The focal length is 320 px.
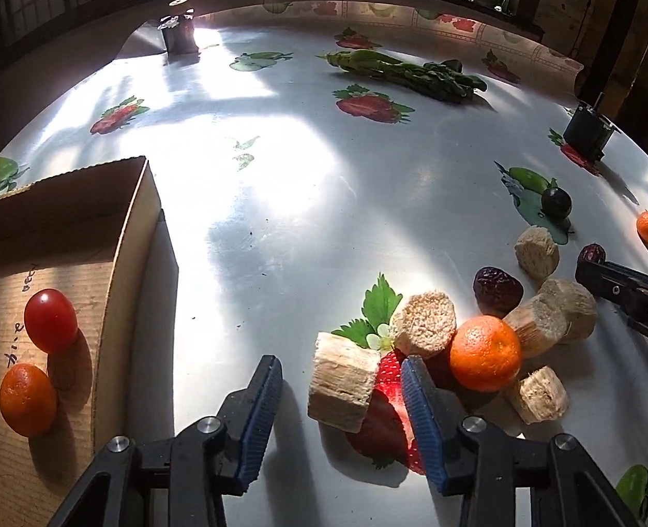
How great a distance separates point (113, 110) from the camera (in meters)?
0.273

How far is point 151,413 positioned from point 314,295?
0.091 m

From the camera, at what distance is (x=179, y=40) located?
388mm

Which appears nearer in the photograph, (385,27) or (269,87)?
(269,87)

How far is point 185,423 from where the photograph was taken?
0.107 metres

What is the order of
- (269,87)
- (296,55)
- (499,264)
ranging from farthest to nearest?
(296,55), (269,87), (499,264)

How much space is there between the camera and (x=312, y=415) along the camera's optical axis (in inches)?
3.90

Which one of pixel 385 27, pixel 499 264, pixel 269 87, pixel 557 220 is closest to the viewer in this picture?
pixel 499 264

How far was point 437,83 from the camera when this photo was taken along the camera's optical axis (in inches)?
11.39

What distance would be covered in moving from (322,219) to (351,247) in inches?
0.95

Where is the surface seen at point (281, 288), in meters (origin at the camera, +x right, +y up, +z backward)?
(-0.020, -0.011, -0.147)

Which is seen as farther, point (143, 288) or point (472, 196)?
point (472, 196)

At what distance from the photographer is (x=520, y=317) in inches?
4.60

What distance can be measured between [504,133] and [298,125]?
20.8 cm

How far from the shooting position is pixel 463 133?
0.254m

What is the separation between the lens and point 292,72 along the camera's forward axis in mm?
317

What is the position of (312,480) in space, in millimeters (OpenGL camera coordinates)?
(-5, -80, -98)

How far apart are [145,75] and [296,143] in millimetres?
316

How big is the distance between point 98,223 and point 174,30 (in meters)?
0.421

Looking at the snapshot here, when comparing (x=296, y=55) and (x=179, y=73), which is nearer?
(x=179, y=73)

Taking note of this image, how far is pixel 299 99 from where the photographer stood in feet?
0.877

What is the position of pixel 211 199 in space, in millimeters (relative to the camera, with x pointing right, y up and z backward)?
(-68, 39, -182)

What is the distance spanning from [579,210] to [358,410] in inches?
10.14
